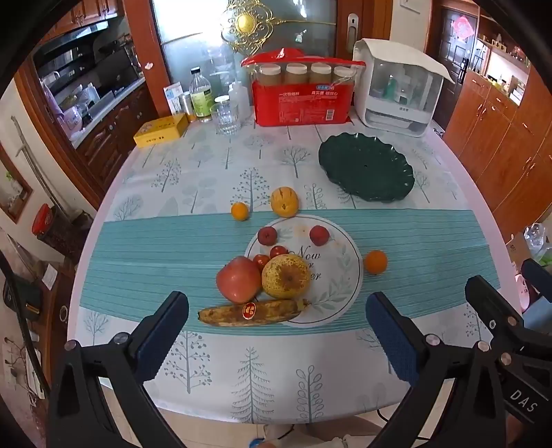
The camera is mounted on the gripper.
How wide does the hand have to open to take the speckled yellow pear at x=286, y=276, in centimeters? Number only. 6.6
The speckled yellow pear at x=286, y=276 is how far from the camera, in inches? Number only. 11.0
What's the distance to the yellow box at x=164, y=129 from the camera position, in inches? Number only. 21.4
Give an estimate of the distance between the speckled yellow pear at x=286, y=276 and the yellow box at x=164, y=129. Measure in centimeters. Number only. 59.0
